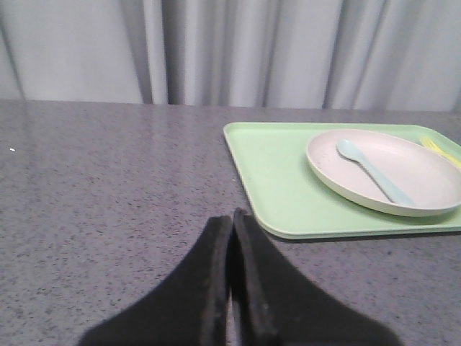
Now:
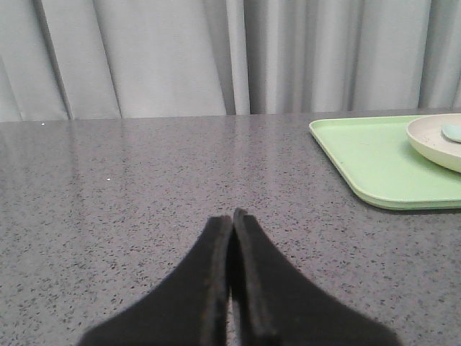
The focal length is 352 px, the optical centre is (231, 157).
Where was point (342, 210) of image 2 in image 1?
hidden
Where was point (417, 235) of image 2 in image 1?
[303, 267]
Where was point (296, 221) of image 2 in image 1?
hidden
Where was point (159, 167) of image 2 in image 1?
[67, 178]
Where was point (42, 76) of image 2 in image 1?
out of view
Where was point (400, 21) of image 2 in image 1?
[314, 27]
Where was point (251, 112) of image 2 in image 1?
[169, 101]
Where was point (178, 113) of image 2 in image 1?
[90, 98]
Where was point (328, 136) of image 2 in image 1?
[240, 142]
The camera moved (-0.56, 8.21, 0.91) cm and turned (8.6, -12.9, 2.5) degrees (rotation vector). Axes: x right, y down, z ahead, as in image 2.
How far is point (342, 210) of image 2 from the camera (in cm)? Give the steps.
In image 1: hidden, so can't triangulate
Estimated depth ≈ 31.6 cm
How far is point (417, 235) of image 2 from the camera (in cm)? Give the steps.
In image 1: (303, 267)
Lens distortion: small
Without the rotation = (303, 267) rotated by (-8.6, 12.9, -2.5) degrees = (406, 335)
Parallax in y = 335 - 235 = 100 px
Pixels from centre = 335 - 157 = 178 px
Depth = (focal length * move down - pixels from centre * move ahead) / parallax = (352 * 8.21 - 178 * 0.91) / 100 = (2889.92 - 161.98) / 100 = 2727.94 / 100 = 27.3 cm
